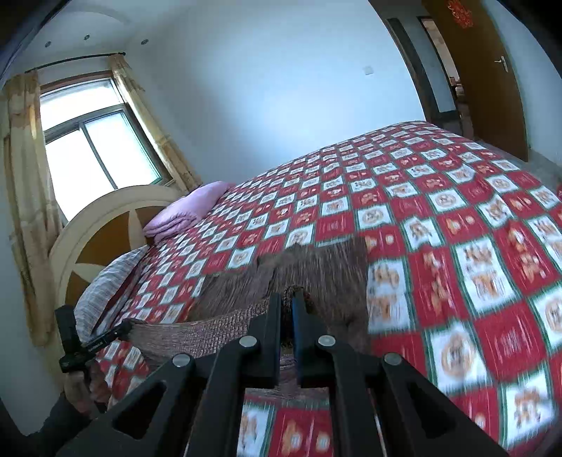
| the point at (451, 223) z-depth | 0.33m |
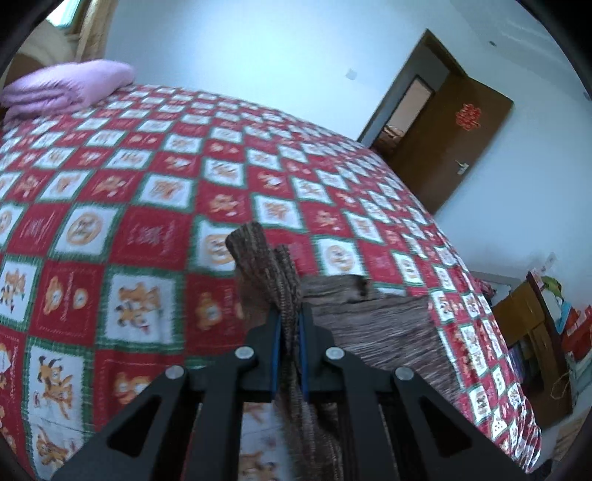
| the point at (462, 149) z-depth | 1.68m |
